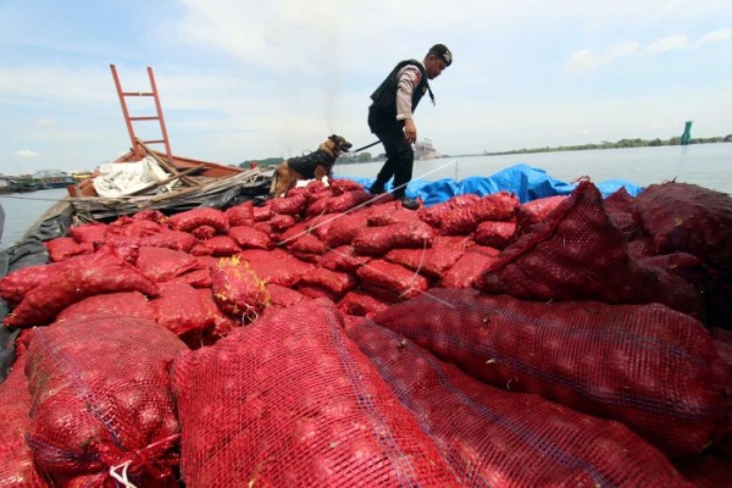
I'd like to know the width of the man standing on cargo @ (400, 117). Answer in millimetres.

436 millimetres

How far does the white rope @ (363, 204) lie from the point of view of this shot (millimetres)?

3573 millimetres

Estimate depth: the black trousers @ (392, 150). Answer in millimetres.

4056 millimetres

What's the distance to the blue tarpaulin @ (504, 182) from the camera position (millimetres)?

4510 millimetres

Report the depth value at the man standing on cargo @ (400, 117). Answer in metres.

3.647 metres

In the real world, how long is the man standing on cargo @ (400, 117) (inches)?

58.7 inches

